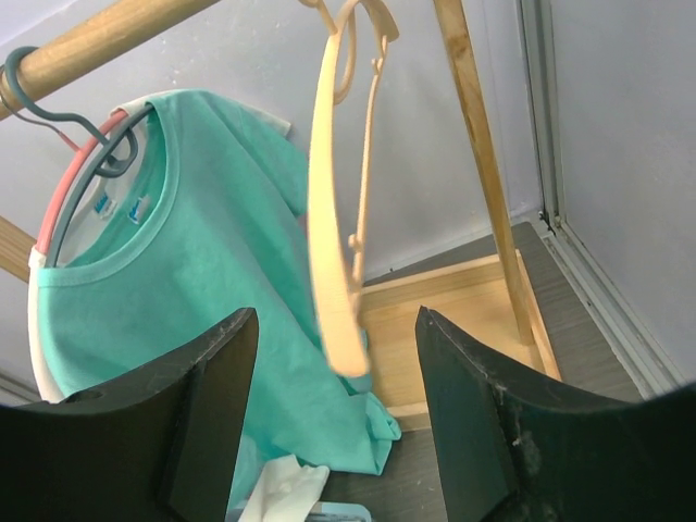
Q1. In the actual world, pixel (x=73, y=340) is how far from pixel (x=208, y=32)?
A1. 40.4 centimeters

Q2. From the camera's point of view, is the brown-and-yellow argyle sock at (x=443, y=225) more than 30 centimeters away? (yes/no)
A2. This photo doesn't show any brown-and-yellow argyle sock.

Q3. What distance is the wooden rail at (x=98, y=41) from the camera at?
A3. 29.5 centimeters

